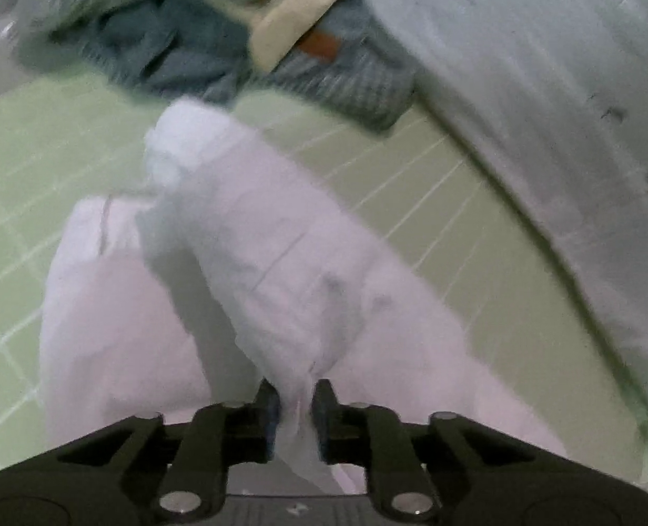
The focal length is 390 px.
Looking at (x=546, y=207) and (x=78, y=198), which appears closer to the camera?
(x=78, y=198)

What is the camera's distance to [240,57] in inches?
12.99

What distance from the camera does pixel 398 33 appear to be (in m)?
0.473

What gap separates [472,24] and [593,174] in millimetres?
245

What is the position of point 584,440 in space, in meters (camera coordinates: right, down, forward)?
(0.316, 0.201, 0.361)

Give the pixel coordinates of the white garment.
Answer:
[243,271]

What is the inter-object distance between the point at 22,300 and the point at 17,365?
42mm

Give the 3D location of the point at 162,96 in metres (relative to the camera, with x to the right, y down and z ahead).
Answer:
(-0.139, -0.151, 0.310)

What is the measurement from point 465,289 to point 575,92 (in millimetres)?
295

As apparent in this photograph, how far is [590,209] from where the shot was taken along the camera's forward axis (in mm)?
446

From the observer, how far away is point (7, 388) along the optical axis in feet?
0.536

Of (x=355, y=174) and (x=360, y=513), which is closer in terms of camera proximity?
(x=360, y=513)

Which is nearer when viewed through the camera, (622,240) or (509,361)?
(509,361)

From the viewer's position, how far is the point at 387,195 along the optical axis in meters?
0.381

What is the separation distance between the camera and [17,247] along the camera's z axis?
20.2cm

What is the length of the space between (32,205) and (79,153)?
5.8 centimetres

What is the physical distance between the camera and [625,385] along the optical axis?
469 millimetres

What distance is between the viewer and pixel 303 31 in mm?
356
